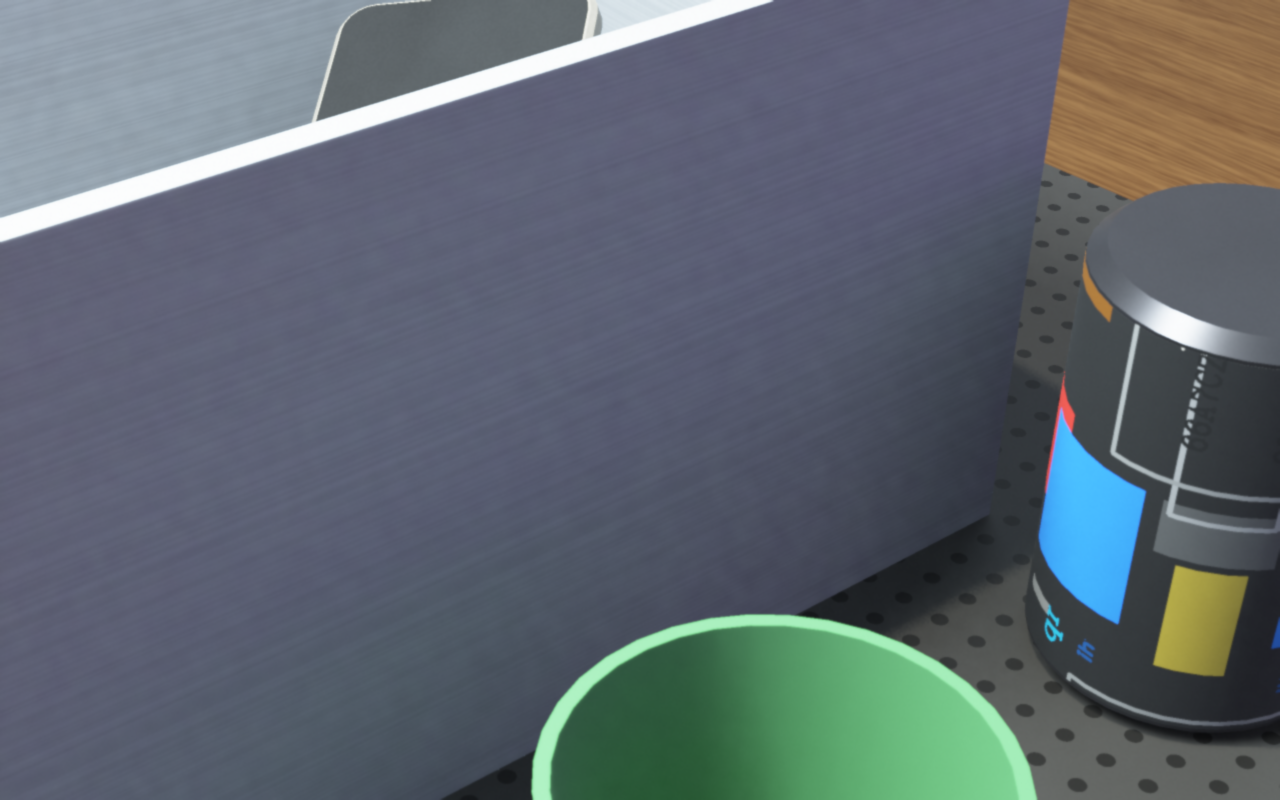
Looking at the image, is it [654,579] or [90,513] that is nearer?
[90,513]

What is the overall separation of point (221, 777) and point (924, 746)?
140 mm

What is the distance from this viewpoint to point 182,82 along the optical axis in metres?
0.56

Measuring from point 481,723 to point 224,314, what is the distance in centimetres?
13.6

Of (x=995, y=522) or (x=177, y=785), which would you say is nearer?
(x=177, y=785)

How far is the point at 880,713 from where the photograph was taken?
0.40 metres

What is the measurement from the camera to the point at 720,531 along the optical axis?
482 mm

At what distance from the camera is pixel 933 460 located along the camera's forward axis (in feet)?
1.72

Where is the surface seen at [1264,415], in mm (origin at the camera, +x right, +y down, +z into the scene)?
(129, 3, 431)

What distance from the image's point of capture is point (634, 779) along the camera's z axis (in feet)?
1.30

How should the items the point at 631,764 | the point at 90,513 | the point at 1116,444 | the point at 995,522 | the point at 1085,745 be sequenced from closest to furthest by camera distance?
the point at 90,513
the point at 631,764
the point at 1116,444
the point at 1085,745
the point at 995,522

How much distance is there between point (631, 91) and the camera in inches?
15.64

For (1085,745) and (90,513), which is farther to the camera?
(1085,745)

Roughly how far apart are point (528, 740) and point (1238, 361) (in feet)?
0.58

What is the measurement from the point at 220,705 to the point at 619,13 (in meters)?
0.27

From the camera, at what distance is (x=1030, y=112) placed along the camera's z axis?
481 millimetres

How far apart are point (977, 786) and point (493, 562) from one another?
0.12 m

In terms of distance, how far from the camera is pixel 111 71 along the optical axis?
1.798 feet

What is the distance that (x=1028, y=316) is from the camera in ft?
2.09

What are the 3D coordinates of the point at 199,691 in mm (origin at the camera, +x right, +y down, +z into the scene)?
(-85, 56, 400)

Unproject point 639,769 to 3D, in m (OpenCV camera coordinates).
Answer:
(0.000, 0.070, 0.396)

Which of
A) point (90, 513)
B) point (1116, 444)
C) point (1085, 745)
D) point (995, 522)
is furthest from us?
point (995, 522)

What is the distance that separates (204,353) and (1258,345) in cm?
21.2
